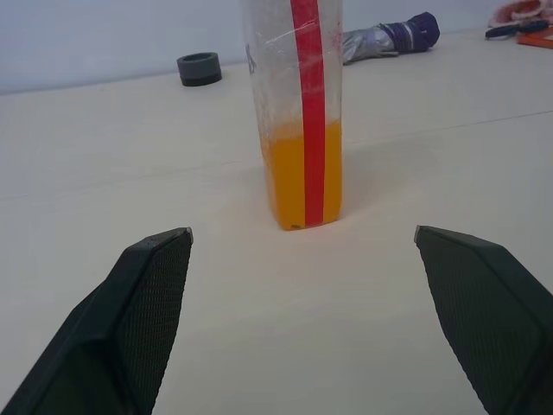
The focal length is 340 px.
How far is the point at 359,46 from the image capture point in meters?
0.515

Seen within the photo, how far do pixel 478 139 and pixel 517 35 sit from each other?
1.337ft

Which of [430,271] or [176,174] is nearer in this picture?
[430,271]

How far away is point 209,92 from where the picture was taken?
48.6 centimetres

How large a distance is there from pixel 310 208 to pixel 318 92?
69mm

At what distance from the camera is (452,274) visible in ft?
0.277

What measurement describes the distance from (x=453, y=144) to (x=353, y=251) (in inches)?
6.15

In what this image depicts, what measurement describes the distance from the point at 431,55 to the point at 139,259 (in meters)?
0.575

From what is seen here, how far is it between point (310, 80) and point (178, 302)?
0.409ft

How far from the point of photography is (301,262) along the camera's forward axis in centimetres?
19.0

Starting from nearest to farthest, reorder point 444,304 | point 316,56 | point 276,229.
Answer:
point 444,304
point 316,56
point 276,229

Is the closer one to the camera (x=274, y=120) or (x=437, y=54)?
(x=274, y=120)

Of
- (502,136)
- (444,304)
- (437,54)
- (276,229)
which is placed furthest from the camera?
(437,54)

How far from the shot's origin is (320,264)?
0.615ft

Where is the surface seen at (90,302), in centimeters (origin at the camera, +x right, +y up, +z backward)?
(-3.6, -1.8, -6.4)

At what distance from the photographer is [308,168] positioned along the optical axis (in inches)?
7.56

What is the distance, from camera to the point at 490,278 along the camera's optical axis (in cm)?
7.0

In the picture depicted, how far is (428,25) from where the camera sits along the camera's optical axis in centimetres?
51.8

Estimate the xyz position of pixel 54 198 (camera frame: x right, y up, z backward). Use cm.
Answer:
(-18.5, 0.9, -27.8)

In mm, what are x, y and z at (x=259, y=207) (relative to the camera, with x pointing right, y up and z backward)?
(-13, 1, -238)

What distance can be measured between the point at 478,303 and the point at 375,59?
537mm

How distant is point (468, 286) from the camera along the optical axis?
0.254 ft

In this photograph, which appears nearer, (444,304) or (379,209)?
(444,304)
